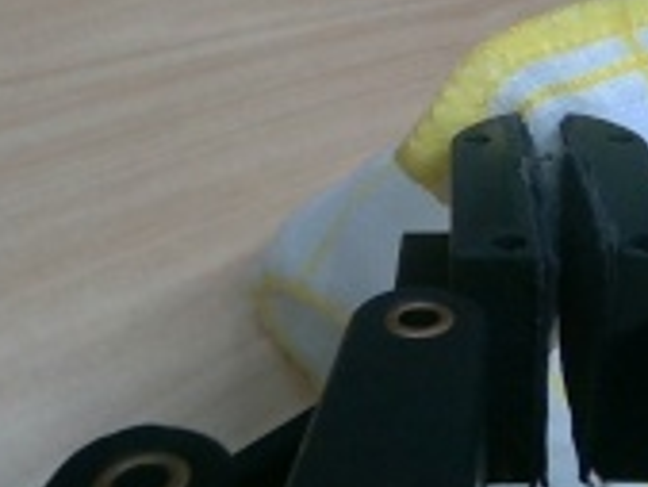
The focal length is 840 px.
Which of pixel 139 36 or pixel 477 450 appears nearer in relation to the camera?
pixel 477 450

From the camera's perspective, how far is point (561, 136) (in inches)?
3.76

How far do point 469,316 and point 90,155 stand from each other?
15.9 cm

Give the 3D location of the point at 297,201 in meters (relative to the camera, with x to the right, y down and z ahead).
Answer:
(-0.006, -0.011, 0.207)

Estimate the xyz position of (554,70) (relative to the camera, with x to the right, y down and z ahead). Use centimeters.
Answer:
(2.9, -2.2, 10.1)

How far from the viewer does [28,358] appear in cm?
18.3

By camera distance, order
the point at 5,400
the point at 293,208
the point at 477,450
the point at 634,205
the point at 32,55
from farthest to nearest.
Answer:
the point at 32,55 > the point at 293,208 > the point at 5,400 > the point at 634,205 > the point at 477,450

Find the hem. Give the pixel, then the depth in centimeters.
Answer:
(492, 74), 10.2 centimeters

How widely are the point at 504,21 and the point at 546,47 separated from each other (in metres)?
0.156

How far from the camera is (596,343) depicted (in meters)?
0.077

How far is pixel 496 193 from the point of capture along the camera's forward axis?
0.286 feet

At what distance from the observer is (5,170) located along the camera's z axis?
209 mm

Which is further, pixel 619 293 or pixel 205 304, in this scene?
pixel 205 304

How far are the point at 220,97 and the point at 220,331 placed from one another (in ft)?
0.227

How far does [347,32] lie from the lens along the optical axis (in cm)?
24.3

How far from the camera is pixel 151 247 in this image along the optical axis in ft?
0.651

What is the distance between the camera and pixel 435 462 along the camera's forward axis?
59mm

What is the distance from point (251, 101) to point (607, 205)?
155mm
